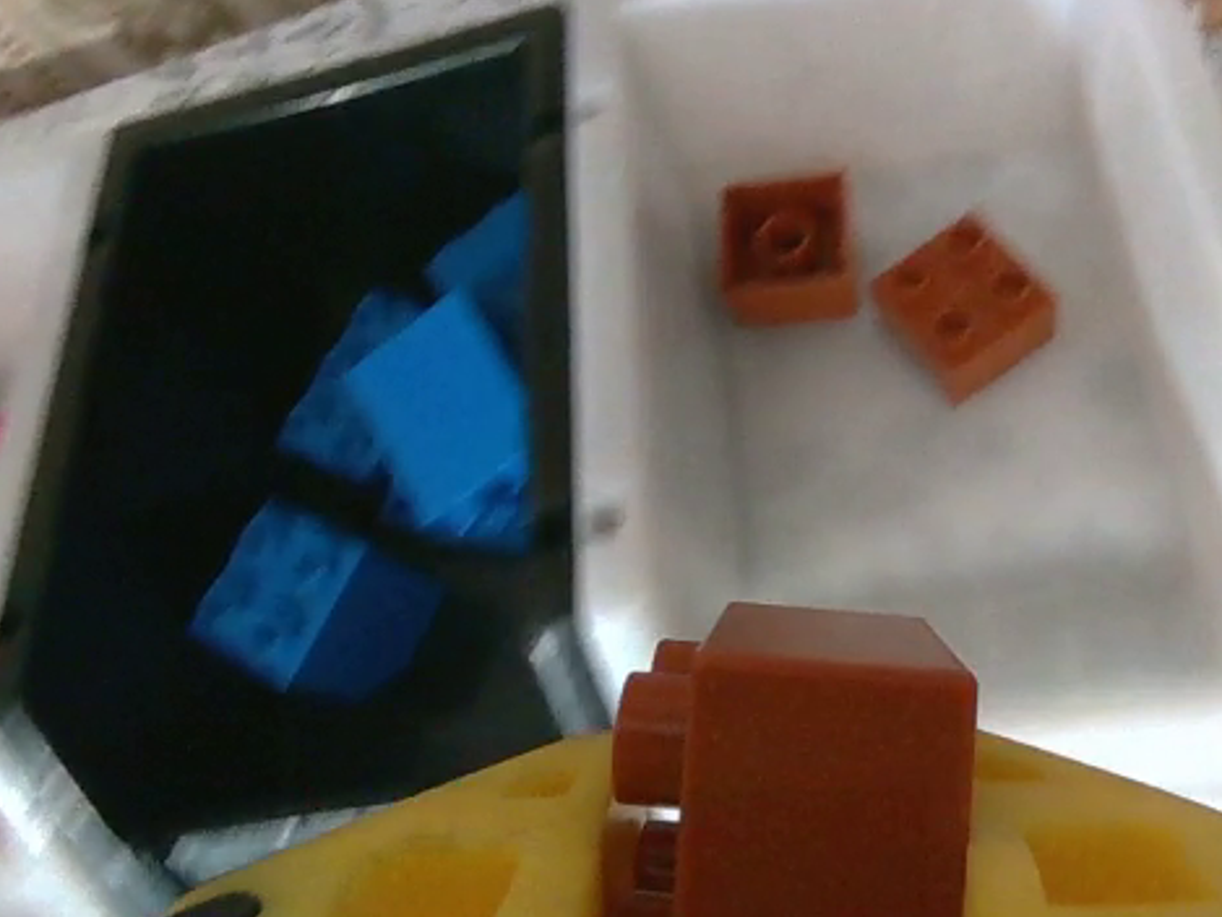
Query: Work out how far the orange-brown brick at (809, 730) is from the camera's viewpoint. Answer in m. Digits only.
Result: 0.064
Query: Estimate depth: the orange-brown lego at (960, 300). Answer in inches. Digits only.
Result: 9.2
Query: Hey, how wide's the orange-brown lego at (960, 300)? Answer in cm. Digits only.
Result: 3.1
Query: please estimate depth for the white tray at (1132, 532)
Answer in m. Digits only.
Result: 0.223
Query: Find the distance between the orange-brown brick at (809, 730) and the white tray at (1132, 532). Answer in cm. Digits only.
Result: 17.8
